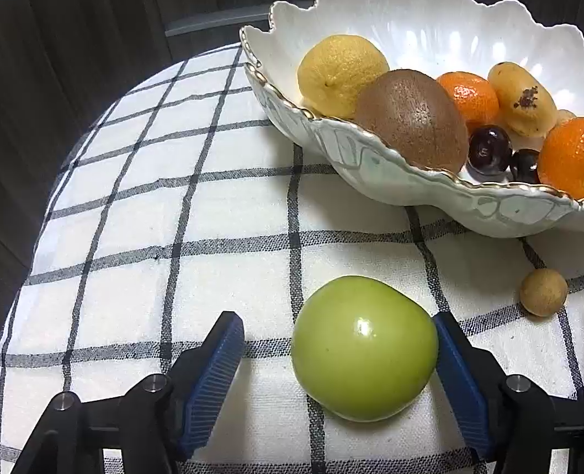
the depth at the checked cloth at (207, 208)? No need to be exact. 0.19 m
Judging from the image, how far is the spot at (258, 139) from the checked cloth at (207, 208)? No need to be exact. 0.06 m
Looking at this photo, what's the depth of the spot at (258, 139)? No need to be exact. 0.22 m
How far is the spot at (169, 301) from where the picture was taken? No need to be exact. 0.15 m
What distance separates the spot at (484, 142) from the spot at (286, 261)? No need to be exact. 0.12 m
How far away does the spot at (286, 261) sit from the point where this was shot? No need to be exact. 0.16 m
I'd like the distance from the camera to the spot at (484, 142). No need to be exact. 0.15 m
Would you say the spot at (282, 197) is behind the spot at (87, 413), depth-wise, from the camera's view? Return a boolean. True
